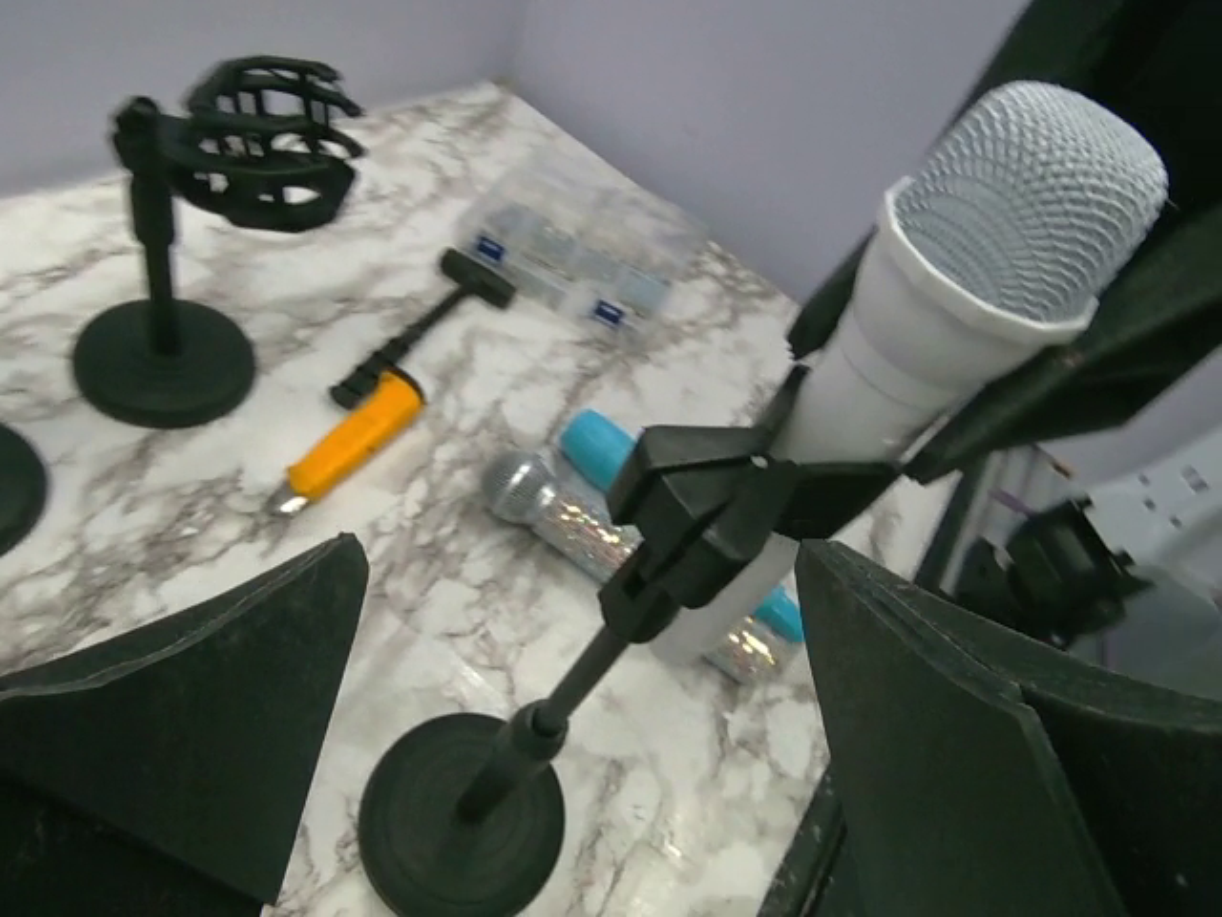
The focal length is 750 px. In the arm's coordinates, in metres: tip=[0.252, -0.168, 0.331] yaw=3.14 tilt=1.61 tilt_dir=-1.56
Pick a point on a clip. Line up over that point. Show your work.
Clip: pixel (707, 507)
Spot straight below the gripper: (398, 907)
Gap right in the picture ≈ 0.029 m
Gap up in the picture ≈ 0.022 m
Picture right, in the arm's axes = (cos(yaw), sin(yaw)) = (cos(3.14), sin(3.14)) = (-1.000, 0.002)
Picture up, in the arm's axes = (-sin(yaw), cos(yaw)) = (-0.002, -1.000)
Move = gap right × picture right + gap up × picture up = 0.029 × (-1.000, 0.002) + 0.022 × (-0.002, -1.000) = (-0.029, -0.022) m
Target = tip + move = (0.252, -0.168) + (-0.029, -0.022) = (0.223, -0.190) m
Distance to move = √((-0.029)² + (-0.022)²) = 0.036 m
Already lined up (within 0.02 m)? 0.036 ≥ 0.02, so no
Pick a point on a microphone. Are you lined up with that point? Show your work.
Microphone: pixel (974, 268)
Spot straight below the gripper: (398, 907)
Gap right in the picture ≈ 0.060 m
Gap up in the picture ≈ 0.040 m
Picture right, in the arm's axes = (cos(yaw), sin(yaw)) = (cos(3.14), sin(3.14)) = (-1.000, 0.002)
Picture up, in the arm's axes = (-sin(yaw), cos(yaw)) = (-0.002, -1.000)
Move = gap right × picture right + gap up × picture up = 0.060 × (-1.000, 0.002) + 0.040 × (-0.002, -1.000) = (-0.060, -0.040) m
Target = tip + move = (0.252, -0.168) + (-0.060, -0.040) = (0.192, -0.208) m
Distance to move = √((-0.060)² + (-0.040)²) = 0.072 m
Lined up (within 0.02 m)? 0.072 ≥ 0.02, so no
